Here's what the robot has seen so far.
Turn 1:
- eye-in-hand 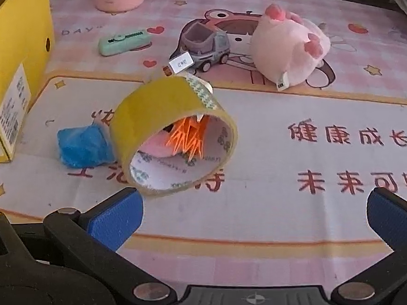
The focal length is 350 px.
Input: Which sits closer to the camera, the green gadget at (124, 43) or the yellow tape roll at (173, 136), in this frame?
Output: the yellow tape roll
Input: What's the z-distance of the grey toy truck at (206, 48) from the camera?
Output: 39.1 cm
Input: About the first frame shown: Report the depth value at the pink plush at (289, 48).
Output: 36.1 cm
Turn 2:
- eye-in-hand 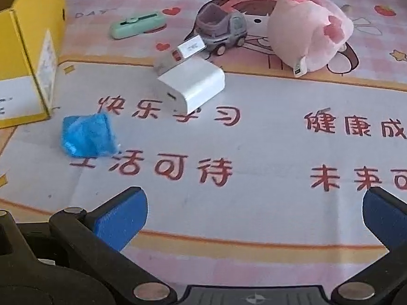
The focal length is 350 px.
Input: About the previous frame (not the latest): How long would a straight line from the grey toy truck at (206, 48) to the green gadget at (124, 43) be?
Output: 11.2 cm
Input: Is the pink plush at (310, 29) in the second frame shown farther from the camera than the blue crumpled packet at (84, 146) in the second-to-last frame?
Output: yes
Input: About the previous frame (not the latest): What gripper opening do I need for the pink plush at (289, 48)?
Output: 8.4 cm
